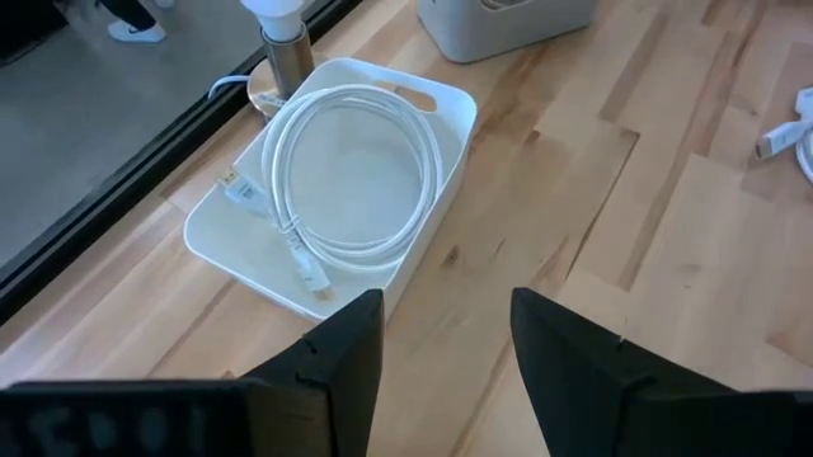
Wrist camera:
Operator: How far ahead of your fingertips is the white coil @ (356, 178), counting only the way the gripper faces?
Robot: ~26.4 centimeters
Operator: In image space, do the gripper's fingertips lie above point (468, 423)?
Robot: Yes
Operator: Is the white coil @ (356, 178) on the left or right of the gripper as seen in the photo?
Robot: Left
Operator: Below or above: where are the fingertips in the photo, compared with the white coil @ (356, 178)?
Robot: Below
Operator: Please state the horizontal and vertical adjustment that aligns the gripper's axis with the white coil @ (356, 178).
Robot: 5.9 centimeters to the left, 2.4 centimeters down
